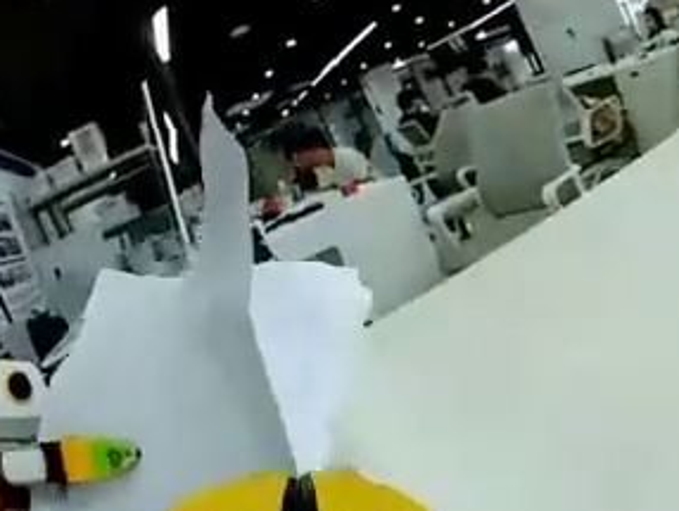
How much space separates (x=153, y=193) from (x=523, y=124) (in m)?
3.667

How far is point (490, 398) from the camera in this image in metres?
0.343

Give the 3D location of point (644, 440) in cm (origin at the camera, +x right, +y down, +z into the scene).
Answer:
(17.0, 10.1, 22.5)

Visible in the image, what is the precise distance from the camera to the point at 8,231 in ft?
11.883

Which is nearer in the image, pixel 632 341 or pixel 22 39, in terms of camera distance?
pixel 632 341

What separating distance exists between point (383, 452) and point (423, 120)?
14.896 feet

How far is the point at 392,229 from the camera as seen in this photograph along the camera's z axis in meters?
2.078

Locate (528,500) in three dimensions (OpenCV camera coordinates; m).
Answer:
(0.104, 0.131, 0.232)

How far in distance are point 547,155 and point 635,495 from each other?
5.929 feet

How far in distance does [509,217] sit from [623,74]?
182.2 cm

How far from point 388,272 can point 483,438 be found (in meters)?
1.788

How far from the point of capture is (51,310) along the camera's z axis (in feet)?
12.484

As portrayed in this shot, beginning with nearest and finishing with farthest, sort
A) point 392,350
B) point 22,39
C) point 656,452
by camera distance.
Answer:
point 656,452 < point 392,350 < point 22,39

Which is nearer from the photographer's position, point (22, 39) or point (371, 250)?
point (22, 39)

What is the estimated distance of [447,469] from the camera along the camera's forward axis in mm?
290

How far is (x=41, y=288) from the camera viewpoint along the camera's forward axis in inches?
151.55

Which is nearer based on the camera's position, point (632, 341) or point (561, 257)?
point (632, 341)

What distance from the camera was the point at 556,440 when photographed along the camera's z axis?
26.6 centimetres

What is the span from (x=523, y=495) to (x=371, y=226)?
184.0 centimetres

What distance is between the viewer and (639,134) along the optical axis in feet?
9.699

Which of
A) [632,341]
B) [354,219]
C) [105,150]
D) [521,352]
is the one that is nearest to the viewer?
[632,341]

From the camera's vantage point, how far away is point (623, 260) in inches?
17.28

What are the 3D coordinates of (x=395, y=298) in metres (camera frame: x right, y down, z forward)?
(0.237, 0.181, 2.102)
